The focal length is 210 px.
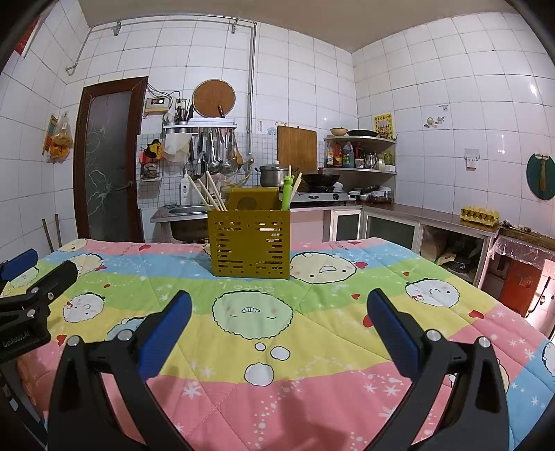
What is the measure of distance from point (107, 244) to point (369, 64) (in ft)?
9.518

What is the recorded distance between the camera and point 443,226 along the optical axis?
1.028m

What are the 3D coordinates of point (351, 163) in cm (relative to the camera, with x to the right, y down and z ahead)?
(73.0, -64.1, 199.1)

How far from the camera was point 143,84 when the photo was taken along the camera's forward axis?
121.7 cm

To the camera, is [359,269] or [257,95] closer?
[359,269]

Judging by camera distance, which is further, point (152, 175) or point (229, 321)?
point (152, 175)

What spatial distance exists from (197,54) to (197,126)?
775 millimetres

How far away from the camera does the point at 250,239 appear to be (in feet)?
1.272

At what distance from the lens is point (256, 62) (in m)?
1.575

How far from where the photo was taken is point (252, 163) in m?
1.712

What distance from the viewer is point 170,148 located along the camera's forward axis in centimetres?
132.2

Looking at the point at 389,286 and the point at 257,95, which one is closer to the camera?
the point at 389,286

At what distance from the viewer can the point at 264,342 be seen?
0.222m

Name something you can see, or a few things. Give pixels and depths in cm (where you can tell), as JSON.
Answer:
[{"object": "colourful cartoon quilt", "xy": [312, 332], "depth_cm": 23.9}, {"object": "mustard-yellow perforated utensil holder", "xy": [250, 244], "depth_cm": 39.0}, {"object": "egg carton", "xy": [480, 215]}]

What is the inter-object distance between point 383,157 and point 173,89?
6.723 feet

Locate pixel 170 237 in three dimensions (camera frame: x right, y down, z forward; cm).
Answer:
(-69.2, 6.1, 125.8)

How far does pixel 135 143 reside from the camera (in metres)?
1.332

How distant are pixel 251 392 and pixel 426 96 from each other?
232.3cm
